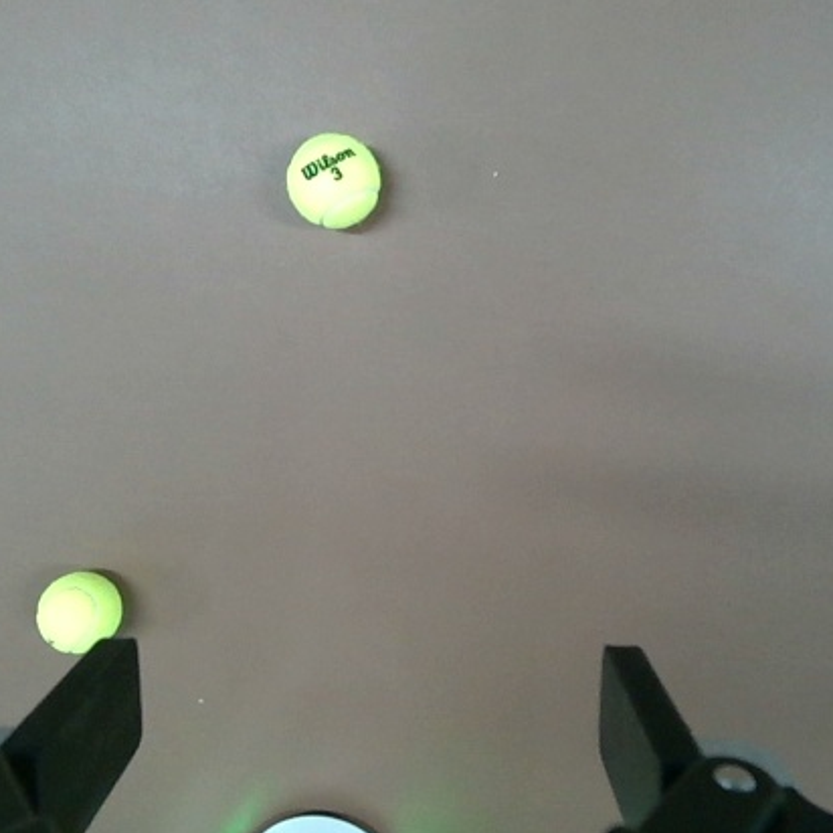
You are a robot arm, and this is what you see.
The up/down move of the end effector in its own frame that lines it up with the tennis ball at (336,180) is 17.8 centimeters up.
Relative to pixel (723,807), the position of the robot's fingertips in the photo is higher.
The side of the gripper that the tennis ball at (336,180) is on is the left.
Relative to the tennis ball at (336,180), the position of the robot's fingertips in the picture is lower.
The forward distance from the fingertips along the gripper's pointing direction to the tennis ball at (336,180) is 40.9 centimeters.
